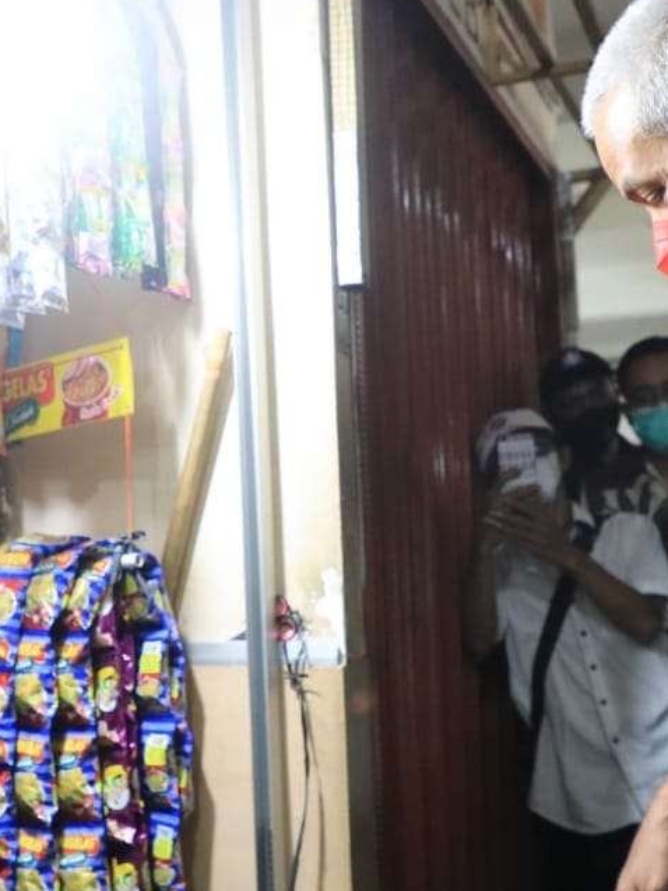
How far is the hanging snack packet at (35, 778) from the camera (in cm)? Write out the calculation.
Edge pixels: (32, 731), (36, 823)
Physical size ≈ 17.4 cm
Size in pixels = sqrt((36 - 32)^2 + (823 - 731)^2) = 92 px
Focal length ≈ 1080 px
Distance = focal length * physical size / size in pixels = 1080 * 17.4 / 92 = 204.3 cm
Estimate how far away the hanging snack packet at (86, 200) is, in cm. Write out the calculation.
Edge pixels: (87, 105), (90, 274)
Physical size ≈ 33.0 cm
Size in pixels = sqrt((90 - 87)^2 + (274 - 105)^2) = 169 px
Distance = focal length * physical size / size in pixels = 1080 * 33.0 / 169 = 210.9 cm
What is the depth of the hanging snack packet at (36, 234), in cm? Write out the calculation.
Edge pixels: (29, 131), (41, 315)
Physical size ≈ 34.2 cm
Size in pixels = sqrt((41 - 29)^2 + (315 - 131)^2) = 184 px
Distance = focal length * physical size / size in pixels = 1080 * 34.2 / 184 = 200.7 cm
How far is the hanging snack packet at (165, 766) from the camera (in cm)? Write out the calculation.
Edge pixels: (163, 718), (163, 808)
Physical size ≈ 18.0 cm
Size in pixels = 808 - 718 = 90 px
Distance = focal length * physical size / size in pixels = 1080 * 18.0 / 90 = 216.0 cm
